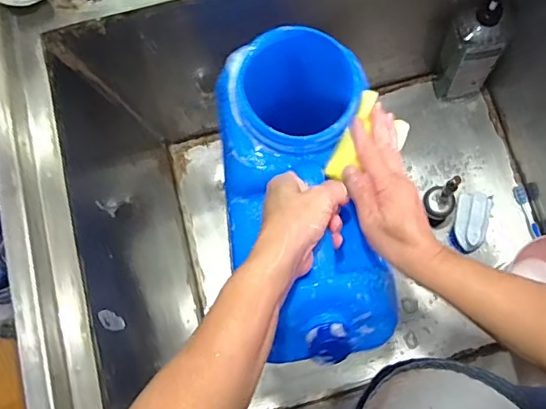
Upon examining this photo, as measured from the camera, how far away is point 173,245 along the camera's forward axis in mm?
911

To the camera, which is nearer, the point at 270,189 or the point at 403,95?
the point at 270,189

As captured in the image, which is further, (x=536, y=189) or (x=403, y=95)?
(x=403, y=95)

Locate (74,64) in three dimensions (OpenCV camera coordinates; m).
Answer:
(-0.236, -0.171, 0.655)

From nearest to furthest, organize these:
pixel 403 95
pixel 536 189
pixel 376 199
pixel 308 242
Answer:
pixel 308 242 < pixel 376 199 < pixel 536 189 < pixel 403 95

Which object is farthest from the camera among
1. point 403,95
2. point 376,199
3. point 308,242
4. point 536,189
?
point 403,95

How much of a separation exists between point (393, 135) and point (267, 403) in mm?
544

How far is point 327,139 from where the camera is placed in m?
0.473

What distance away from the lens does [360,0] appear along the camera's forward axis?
926mm

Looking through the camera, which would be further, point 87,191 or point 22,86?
point 87,191

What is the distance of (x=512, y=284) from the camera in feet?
1.301

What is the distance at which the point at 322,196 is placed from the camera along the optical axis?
42.0 cm

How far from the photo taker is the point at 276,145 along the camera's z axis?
1.585 feet

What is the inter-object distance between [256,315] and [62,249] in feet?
0.837

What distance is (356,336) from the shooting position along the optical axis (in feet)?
1.526

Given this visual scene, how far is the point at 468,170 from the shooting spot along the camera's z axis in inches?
33.92

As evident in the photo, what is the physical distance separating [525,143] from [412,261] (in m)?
0.543

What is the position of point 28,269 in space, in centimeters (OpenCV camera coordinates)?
(-22.4, 6.1, 51.3)

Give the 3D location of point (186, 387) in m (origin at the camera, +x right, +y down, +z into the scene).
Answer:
(-0.053, 0.119, 0.336)

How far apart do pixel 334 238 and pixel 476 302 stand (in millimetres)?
137

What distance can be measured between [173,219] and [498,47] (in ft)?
2.006

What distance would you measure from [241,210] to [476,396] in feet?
1.032

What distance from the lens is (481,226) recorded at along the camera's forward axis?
77.9 cm
